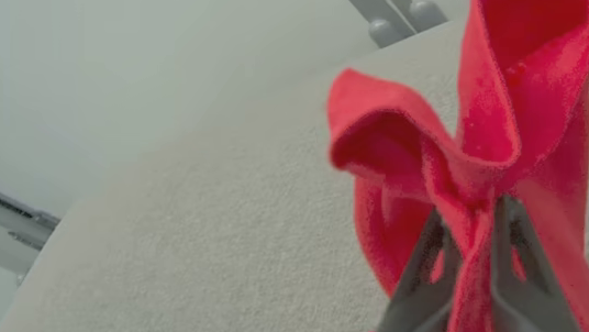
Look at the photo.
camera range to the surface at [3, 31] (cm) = 102.9
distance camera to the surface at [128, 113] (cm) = 112.9
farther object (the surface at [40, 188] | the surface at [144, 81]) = surface at [40, 188]
